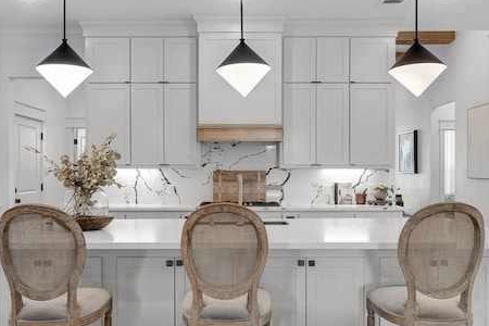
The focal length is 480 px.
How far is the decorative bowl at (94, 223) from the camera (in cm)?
284.2
